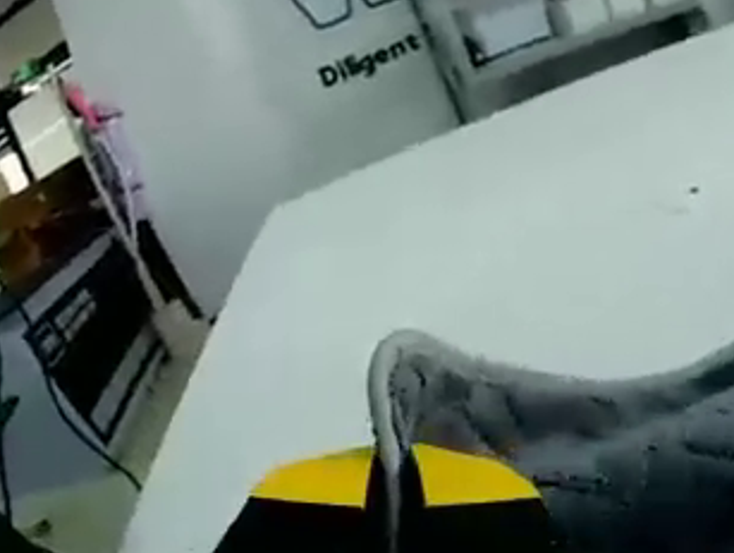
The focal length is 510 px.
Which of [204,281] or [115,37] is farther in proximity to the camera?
[204,281]

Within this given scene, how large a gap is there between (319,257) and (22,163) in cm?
335.9

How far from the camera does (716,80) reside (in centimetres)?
55.6

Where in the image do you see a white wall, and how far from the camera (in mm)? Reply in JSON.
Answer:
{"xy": [237, 34], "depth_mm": 2246}

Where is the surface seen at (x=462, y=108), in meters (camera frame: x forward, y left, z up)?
(2.416, -0.478, 0.834)

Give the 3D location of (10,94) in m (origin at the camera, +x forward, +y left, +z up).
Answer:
(2.763, 2.543, 1.196)

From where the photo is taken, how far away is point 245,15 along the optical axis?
224.3 centimetres

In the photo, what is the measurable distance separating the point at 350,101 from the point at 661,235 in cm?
231.1

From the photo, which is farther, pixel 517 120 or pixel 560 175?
pixel 517 120

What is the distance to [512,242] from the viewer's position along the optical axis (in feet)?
1.410

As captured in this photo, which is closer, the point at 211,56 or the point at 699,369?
the point at 699,369

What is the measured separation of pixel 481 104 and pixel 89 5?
2.077m

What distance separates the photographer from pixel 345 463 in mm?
107

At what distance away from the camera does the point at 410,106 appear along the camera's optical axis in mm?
2487

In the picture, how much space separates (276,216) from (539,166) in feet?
1.693

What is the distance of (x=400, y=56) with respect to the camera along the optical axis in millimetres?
2387

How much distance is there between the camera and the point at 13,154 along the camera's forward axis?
292.6cm

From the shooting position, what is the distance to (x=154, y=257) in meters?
2.461
